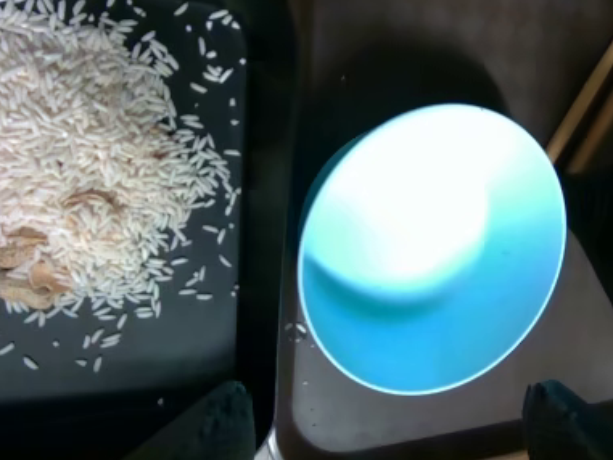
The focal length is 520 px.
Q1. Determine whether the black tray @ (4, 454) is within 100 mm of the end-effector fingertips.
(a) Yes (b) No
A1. (b) No

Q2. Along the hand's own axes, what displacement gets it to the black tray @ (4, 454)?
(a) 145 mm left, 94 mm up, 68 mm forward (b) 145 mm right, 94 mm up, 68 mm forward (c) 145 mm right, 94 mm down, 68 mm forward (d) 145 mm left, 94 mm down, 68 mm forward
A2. (d) 145 mm left, 94 mm down, 68 mm forward

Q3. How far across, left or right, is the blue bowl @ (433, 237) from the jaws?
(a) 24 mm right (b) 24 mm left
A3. (a) 24 mm right

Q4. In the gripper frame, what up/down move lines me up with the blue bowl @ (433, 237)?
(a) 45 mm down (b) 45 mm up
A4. (a) 45 mm down

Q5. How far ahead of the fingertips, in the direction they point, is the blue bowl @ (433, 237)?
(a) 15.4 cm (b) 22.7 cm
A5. (a) 15.4 cm

